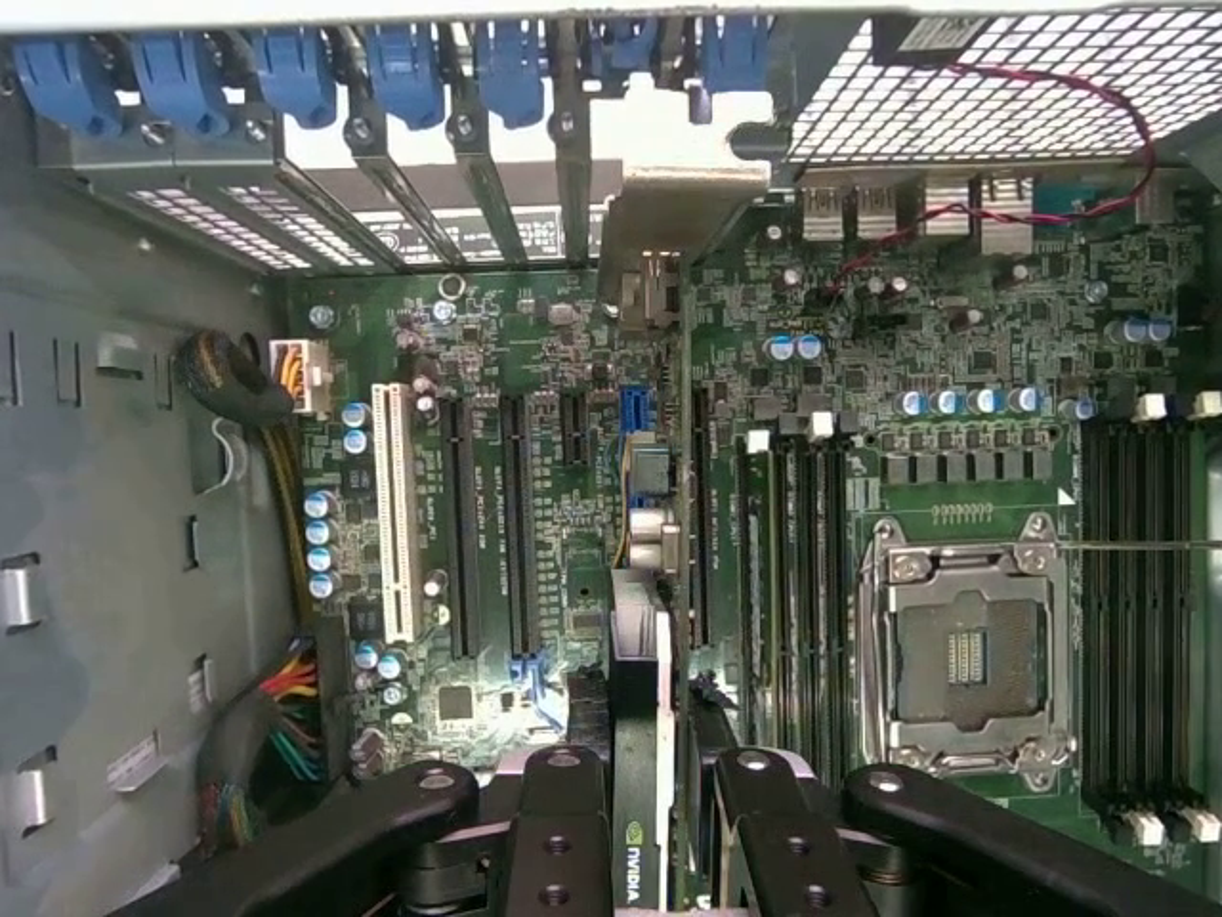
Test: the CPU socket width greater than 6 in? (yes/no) No
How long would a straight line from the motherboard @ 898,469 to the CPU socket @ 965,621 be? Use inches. 2.4
